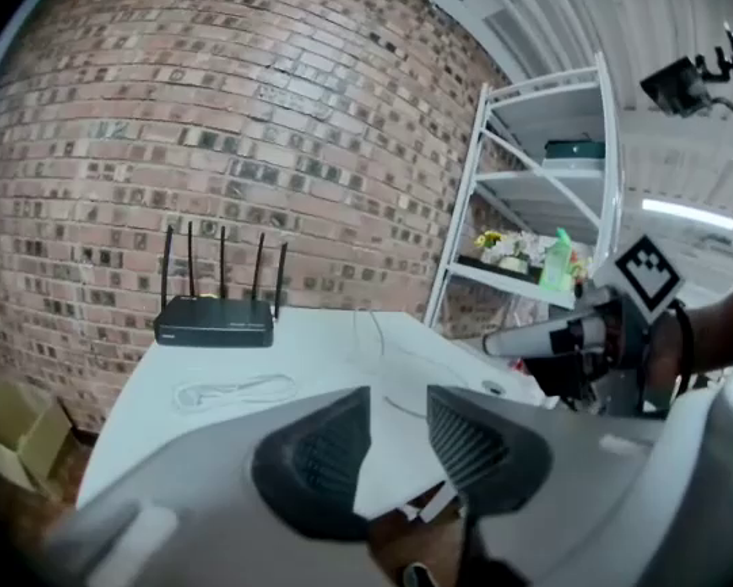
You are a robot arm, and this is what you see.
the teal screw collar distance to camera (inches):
not in view
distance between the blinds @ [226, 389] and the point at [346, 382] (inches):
no blinds in this image
estimated 3D distance, the point at [438, 362] to the black router @ [216, 326] (inches):
21
Euclidean the point at [417, 172]–the point at [399, 336] (inches):
24
